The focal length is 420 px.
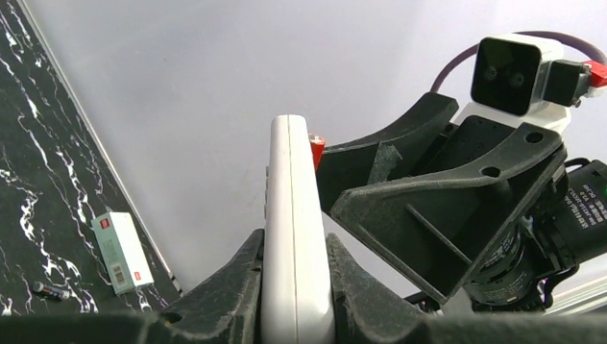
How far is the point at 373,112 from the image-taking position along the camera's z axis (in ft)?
2.473

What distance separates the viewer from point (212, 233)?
0.801 meters

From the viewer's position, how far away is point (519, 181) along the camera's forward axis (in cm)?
20.0

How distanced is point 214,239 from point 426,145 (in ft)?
2.073

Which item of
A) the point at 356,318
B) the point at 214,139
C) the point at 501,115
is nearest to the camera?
the point at 356,318

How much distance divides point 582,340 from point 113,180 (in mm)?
749

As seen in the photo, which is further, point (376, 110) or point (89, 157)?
point (376, 110)

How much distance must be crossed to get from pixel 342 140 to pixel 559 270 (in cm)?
51.1

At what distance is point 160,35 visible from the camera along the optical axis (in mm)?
731

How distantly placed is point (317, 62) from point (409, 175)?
0.532m

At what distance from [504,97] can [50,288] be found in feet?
1.558

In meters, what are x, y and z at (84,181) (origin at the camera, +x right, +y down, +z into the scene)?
(-0.325, 0.014, 0.612)

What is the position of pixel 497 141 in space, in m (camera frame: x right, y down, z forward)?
(0.105, -0.016, 0.226)

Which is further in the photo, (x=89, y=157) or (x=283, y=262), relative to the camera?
(x=89, y=157)

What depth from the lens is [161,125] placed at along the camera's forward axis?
76.1 cm

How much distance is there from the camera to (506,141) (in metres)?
0.208

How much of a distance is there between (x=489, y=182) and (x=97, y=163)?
638 mm

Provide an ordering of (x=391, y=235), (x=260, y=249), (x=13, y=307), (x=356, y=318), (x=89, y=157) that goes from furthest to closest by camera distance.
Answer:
(x=89, y=157) > (x=13, y=307) > (x=391, y=235) > (x=260, y=249) > (x=356, y=318)

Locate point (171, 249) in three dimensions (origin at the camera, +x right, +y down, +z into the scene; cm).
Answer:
(-25.9, 15.2, 80.9)

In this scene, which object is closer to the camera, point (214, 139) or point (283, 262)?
point (283, 262)

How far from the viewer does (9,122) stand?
512mm

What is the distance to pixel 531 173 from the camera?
20.0cm

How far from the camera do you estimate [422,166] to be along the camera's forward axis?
244 millimetres
